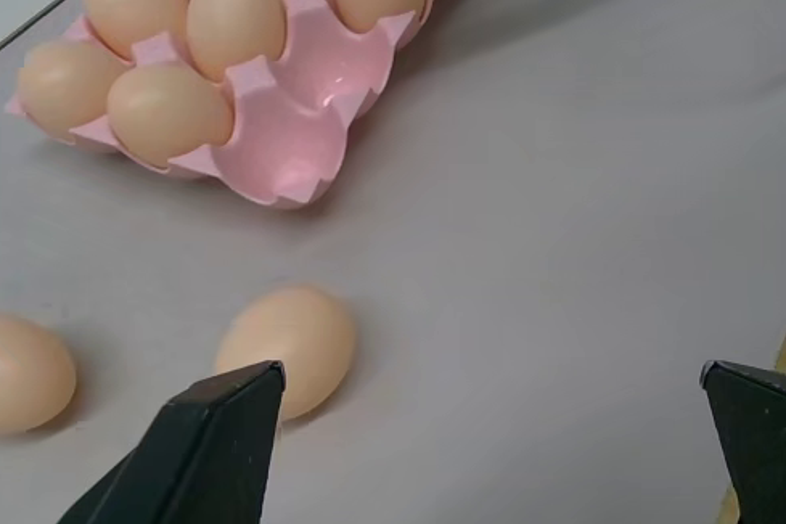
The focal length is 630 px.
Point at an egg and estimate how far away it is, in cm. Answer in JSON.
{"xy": [301, 327], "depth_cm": 19.2}
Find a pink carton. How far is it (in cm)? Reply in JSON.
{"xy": [298, 102], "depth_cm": 24.8}
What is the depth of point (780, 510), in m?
0.083
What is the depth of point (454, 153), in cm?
26.1
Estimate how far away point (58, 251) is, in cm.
24.6
